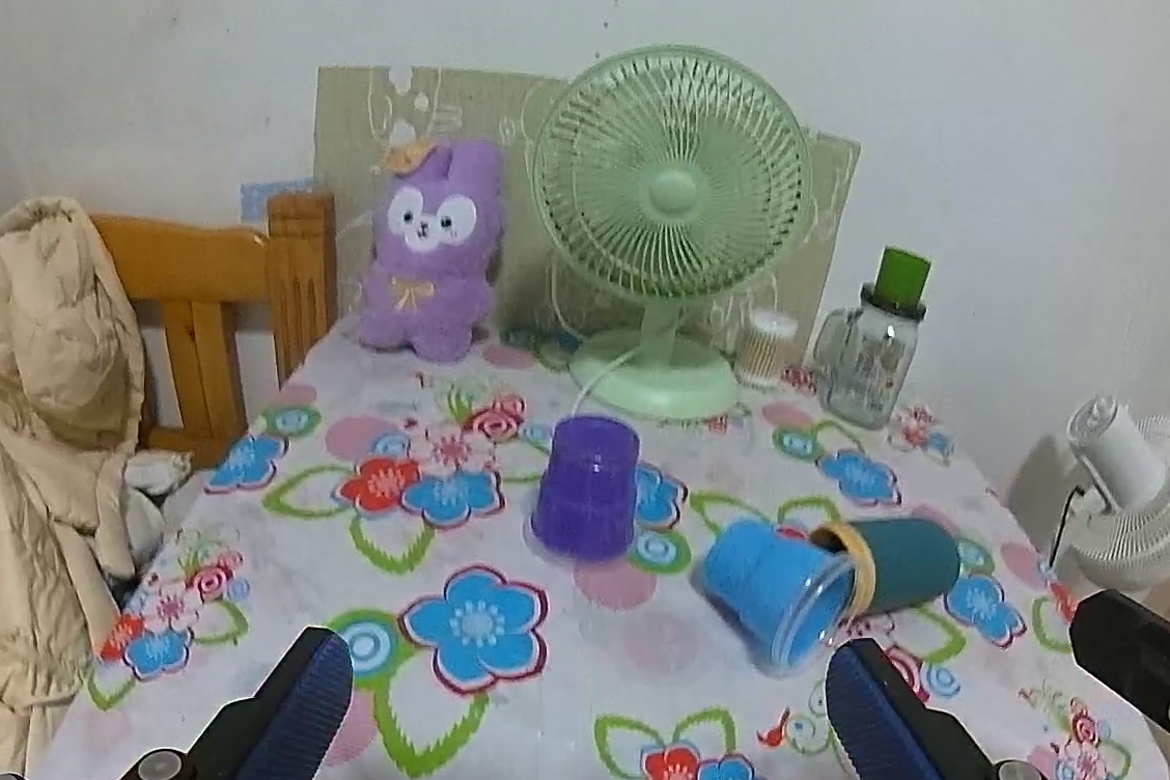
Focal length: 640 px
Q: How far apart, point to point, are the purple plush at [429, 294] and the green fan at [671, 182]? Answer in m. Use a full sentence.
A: The distance from the purple plush at [429, 294] to the green fan at [671, 182] is 0.268 m.
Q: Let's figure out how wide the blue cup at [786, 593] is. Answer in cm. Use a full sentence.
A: The span of the blue cup at [786, 593] from edge to edge is 6.3 cm.
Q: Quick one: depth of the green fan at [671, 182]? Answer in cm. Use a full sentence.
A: The distance from the camera to the green fan at [671, 182] is 43.1 cm.
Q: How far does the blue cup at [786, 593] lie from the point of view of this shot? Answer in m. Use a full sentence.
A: The distance from the camera to the blue cup at [786, 593] is 0.326 m.
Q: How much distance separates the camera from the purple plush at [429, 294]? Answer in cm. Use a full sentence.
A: In camera coordinates, the purple plush at [429, 294] has a depth of 59.0 cm.
